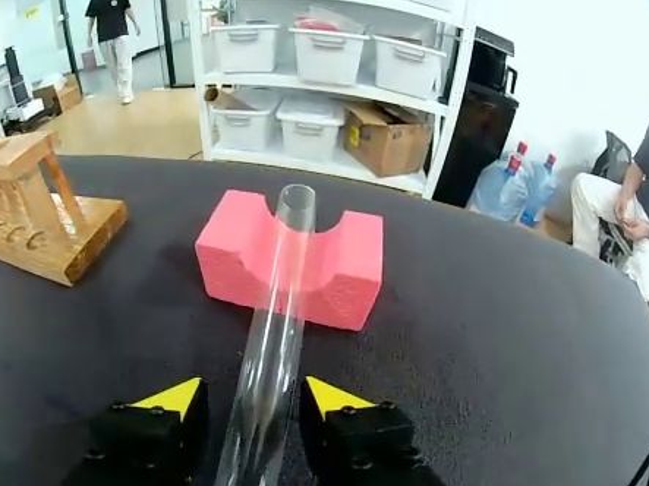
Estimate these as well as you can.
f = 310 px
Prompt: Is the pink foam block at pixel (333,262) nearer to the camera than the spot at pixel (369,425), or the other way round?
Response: The spot at pixel (369,425) is in front.

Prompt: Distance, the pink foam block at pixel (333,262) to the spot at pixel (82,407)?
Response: Roughly 130 millimetres in a straight line.

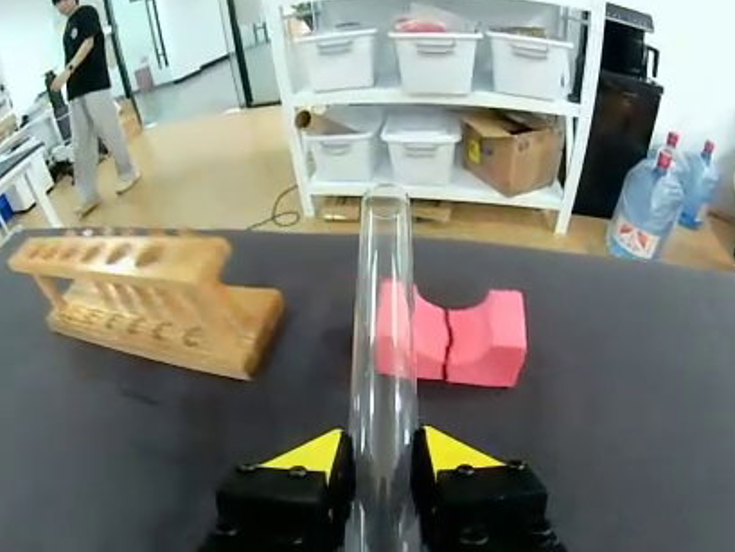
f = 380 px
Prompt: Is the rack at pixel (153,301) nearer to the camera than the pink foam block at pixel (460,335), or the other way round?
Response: The pink foam block is in front.

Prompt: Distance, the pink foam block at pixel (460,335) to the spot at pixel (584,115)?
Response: Roughly 1333 millimetres in a straight line.

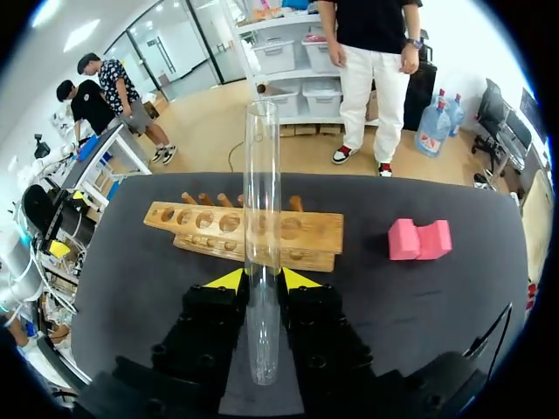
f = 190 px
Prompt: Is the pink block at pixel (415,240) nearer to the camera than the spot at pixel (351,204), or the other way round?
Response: The pink block at pixel (415,240) is in front.

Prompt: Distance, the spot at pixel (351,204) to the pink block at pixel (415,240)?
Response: Roughly 108 millimetres in a straight line.

